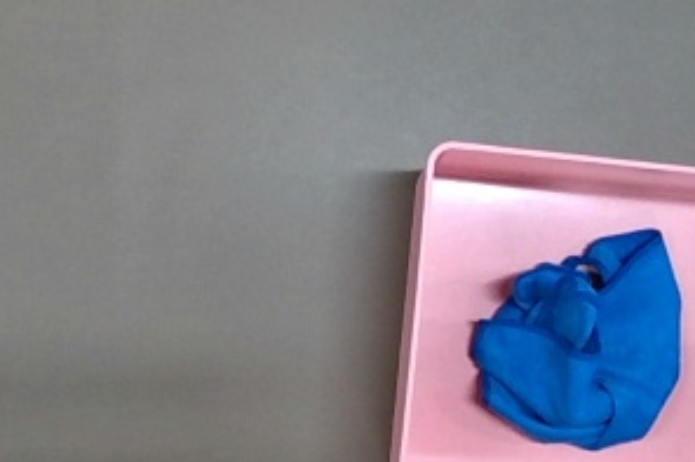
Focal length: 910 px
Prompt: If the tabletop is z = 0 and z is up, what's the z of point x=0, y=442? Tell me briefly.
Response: Point x=0, y=442 is 0 mm above the tabletop.

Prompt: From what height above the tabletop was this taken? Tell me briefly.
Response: The lens's height over the tabletop is 627 mm.

